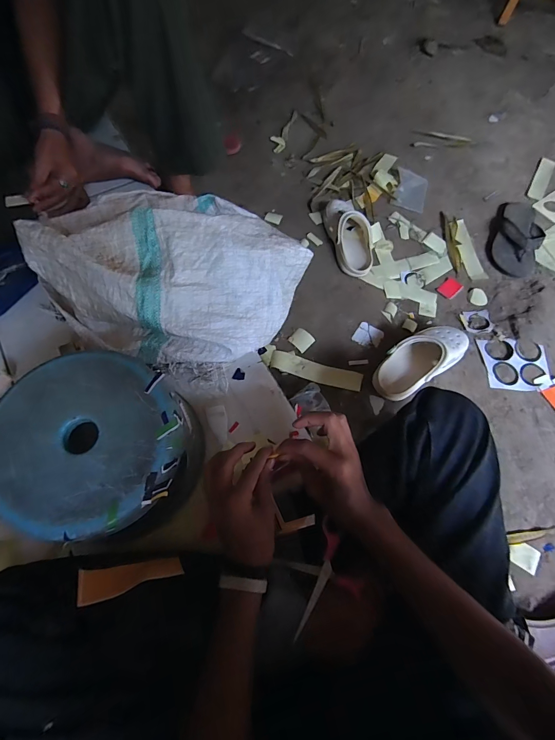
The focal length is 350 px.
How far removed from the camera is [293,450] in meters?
0.43

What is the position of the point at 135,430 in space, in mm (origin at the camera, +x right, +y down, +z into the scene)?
(-174, 74, 427)

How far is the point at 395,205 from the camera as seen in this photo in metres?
1.00

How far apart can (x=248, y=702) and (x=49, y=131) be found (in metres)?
0.87

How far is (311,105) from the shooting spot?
1150 millimetres

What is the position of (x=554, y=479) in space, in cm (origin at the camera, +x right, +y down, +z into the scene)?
(53.2, 21.0, 67.2)

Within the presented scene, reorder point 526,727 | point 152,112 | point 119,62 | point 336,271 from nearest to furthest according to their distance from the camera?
point 526,727, point 119,62, point 152,112, point 336,271

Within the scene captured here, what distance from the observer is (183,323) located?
0.53m

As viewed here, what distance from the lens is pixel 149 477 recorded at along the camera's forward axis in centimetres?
40.5

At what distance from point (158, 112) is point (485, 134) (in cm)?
109.4

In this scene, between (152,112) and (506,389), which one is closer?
(152,112)

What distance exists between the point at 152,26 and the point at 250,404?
0.61 m

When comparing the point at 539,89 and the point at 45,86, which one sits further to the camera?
the point at 539,89

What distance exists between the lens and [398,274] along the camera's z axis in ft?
3.00

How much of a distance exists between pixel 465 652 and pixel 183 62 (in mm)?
903

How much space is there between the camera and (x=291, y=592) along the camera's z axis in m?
0.42

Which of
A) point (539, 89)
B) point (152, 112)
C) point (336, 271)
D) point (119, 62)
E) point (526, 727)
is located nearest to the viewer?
point (526, 727)

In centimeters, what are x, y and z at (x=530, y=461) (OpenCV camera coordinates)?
(49.4, 17.9, 68.2)

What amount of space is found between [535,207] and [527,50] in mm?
856

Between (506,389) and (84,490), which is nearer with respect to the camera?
(84,490)

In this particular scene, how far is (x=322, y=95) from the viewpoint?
117.1 cm

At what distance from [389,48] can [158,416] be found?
5.291ft

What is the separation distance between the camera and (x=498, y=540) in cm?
43.7
